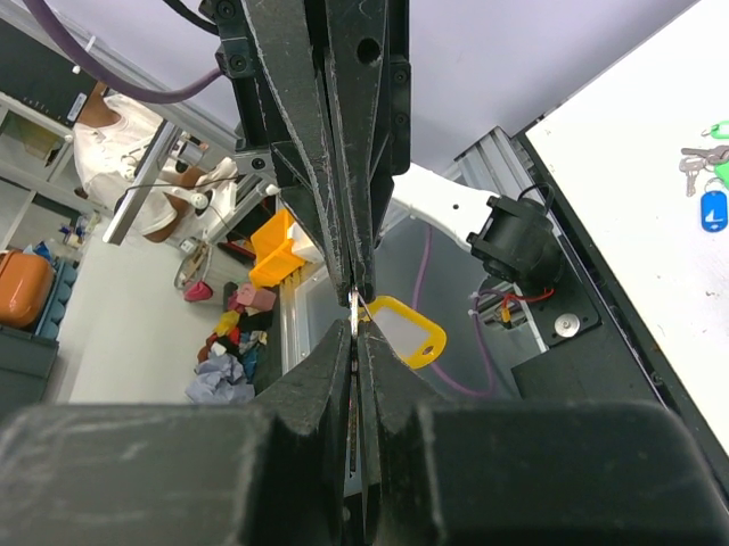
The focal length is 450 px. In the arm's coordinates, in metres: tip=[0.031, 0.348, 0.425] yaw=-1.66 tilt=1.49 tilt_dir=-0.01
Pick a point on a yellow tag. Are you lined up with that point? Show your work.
Yellow tag: at (406, 330)
Where the gripper would land if lowered vertically: (690, 479)
Error right in the picture ≈ 0.000 m
Error up in the picture ≈ 0.008 m
Picture right, in the arm's axes = (cos(yaw), sin(yaw)) = (cos(-1.66), sin(-1.66)) = (-0.089, -0.996)
Picture up, in the arm's axes = (-sin(yaw), cos(yaw)) = (0.996, -0.089)
Move = error right · picture right + error up · picture up = 0.000 · (-0.089, -0.996) + 0.008 · (0.996, -0.089) = (0.008, -0.001) m
Target = tip + move = (0.031, 0.348) + (0.008, -0.001) = (0.039, 0.347) m
Length of the move = √(0.008² + (-0.001)²) = 0.008 m
Lined up (within 0.02 m)? 0.008 < 0.02, so yes
